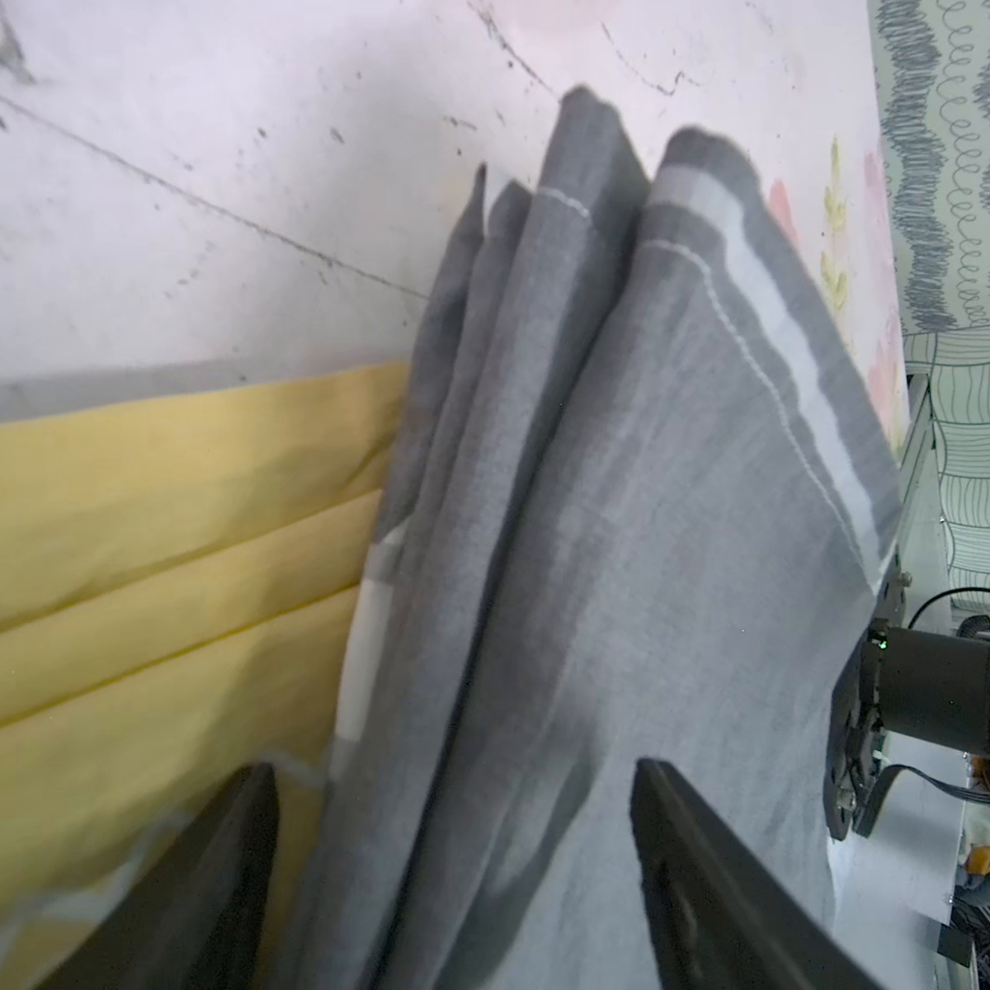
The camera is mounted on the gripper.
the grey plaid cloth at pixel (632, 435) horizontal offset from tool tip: 2.7cm right.
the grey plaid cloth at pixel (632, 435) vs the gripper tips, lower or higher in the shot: Higher.
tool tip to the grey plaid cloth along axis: 1.8cm.
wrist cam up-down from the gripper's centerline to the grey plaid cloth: 5.5cm up.
